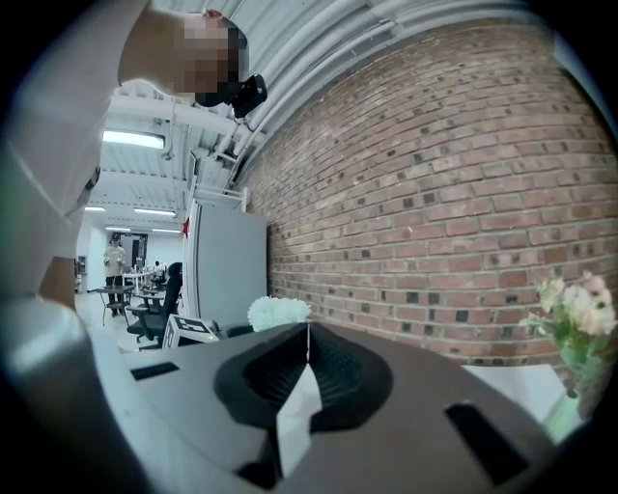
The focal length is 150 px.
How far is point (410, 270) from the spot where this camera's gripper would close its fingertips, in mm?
513

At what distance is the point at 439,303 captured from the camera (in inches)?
14.78

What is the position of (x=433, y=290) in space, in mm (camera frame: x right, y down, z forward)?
(418, 147, 397)

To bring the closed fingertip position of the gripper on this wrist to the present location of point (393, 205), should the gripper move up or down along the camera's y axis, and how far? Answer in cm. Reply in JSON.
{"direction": "up", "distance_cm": 21.7}

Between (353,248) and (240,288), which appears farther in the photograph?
(240,288)

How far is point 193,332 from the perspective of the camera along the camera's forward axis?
177mm

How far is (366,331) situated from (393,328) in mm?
124

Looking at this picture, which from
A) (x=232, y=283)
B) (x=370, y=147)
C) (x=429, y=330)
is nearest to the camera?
(x=429, y=330)

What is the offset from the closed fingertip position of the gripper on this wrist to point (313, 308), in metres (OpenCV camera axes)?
(0.028, 0.295, 0.695)

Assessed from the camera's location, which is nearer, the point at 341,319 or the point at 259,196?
the point at 341,319

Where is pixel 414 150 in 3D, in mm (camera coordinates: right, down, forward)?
(415, -387, 438)

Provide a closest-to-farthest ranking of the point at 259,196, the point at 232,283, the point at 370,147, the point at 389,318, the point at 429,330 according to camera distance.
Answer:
the point at 429,330 < the point at 389,318 < the point at 370,147 < the point at 232,283 < the point at 259,196

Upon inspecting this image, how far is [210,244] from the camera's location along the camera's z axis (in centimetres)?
79.8

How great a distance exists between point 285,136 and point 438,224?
1.362 m

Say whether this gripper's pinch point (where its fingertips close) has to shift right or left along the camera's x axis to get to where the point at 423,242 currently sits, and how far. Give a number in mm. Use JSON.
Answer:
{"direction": "right", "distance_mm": 403}

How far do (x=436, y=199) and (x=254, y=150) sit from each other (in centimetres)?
209.8

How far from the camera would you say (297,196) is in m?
0.945

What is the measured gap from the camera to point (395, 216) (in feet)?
1.668

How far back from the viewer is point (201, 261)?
0.753m

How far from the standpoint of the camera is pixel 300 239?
2.969 feet

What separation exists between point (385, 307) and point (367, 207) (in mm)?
420

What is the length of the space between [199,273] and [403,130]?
127.3 cm

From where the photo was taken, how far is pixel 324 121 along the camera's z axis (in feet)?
2.594

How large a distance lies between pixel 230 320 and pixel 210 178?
2203 mm

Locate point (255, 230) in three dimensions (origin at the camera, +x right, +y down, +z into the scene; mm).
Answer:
(-400, -130, 1033)

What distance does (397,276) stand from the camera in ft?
1.621

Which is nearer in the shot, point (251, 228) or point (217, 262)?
point (217, 262)
